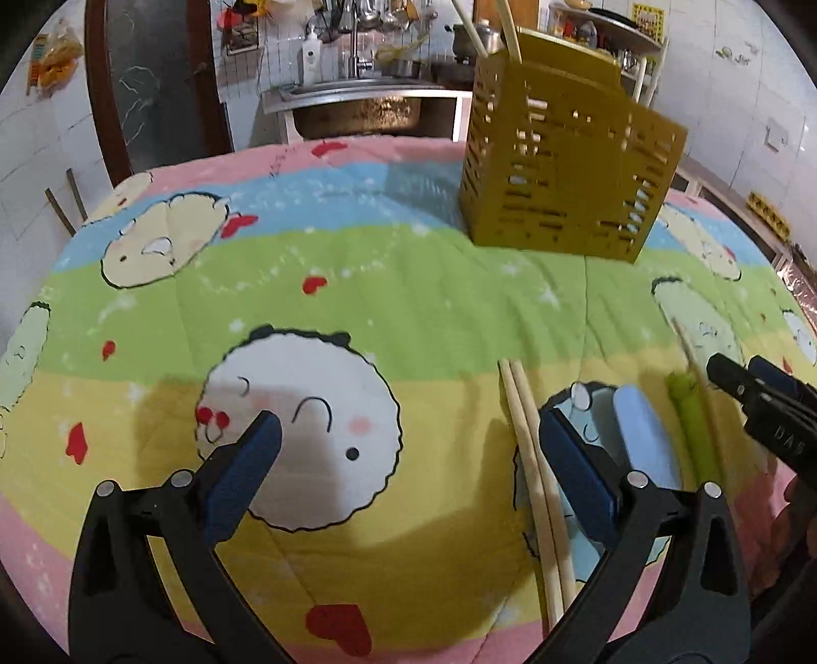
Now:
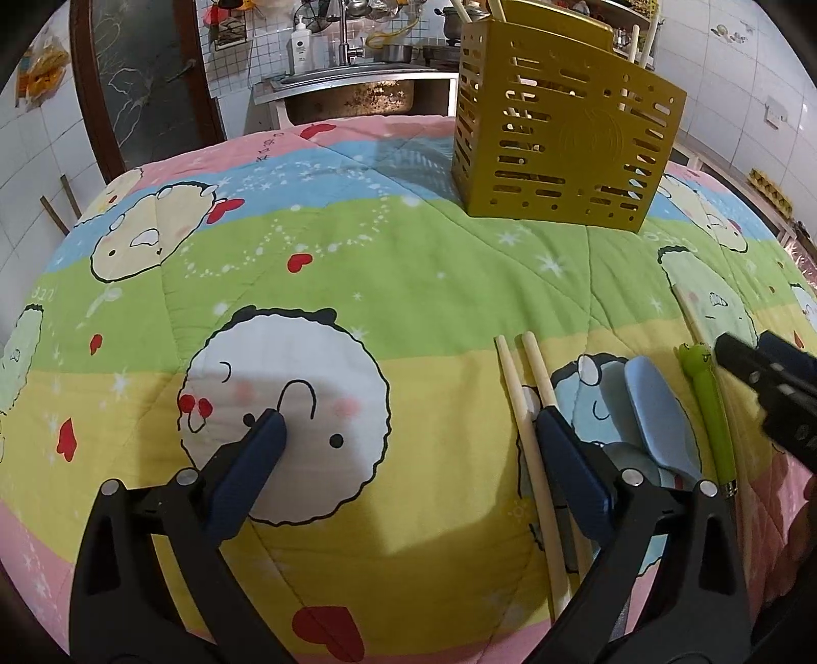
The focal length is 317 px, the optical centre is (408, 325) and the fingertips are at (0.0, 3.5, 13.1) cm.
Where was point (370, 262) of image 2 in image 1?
[382, 288]
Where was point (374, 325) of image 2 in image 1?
[386, 349]
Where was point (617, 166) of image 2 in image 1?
[616, 201]
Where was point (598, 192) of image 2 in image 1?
[597, 226]
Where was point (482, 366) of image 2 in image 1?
[483, 390]
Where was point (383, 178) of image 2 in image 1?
[394, 203]
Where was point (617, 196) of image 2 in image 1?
[615, 229]
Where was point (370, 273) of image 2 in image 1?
[382, 299]
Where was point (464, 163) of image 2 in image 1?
[472, 194]
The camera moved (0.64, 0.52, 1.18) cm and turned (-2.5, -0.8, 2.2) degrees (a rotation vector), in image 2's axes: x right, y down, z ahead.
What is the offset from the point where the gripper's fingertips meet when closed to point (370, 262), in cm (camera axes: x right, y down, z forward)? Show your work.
Same point in image 1: (382, 288)
Lens distortion: small
Without the rotation = (382, 288) rotated by (2.5, 0.8, -2.2) degrees = (385, 275)
Disparity in x = 385 - 370 = 15 px
Pixels from centre = 385 - 408 = -23 px
Depth = (focal length * move right - pixels from centre * move ahead) / disparity = (317 * 0.64 - (-23) * 1.18) / 15 = (202.88 - (-27.14)) / 15 = 230.02 / 15 = 15.3 cm
Right of the camera = (x - centre x) * depth / focal length = (370 - 408) * 15.3 / 317 = -1.8 cm
Down from the camera = (y - centre y) * depth / focal length = (262 - 325) * 15.3 / 317 = -3.0 cm
Offset = (right, down, depth) - fingertips = (-1.8, -3.0, 15.3) - (0.0, 3.5, 13.1) = (-1.8, -6.5, 2.2) cm
Between the fingers? no
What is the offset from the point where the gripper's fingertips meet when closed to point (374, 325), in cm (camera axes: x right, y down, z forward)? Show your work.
Same point in image 1: (386, 349)
Lens distortion: small
Without the rotation = (386, 349) rotated by (2.5, 0.8, -2.2) degrees = (391, 336)
Disparity in x = 391 - 374 = 17 px
Pixels from centre = 391 - 408 = -17 px
Depth = (focal length * move right - pixels from centre * move ahead) / disparity = (317 * 0.64 - (-17) * 1.18) / 17 = (202.88 - (-20.06)) / 17 = 222.94 / 17 = 13.1 cm
Right of the camera = (x - centre x) * depth / focal length = (374 - 408) * 13.1 / 317 = -1.4 cm
Down from the camera = (y - centre y) * depth / focal length = (325 - 325) * 13.1 / 317 = 0.0 cm
Offset = (right, down, depth) - fingertips = (-1.4, 0.0, 13.1) - (0.0, 3.5, 13.1) = (-1.4, -3.5, 0.0) cm
Between the fingers? no
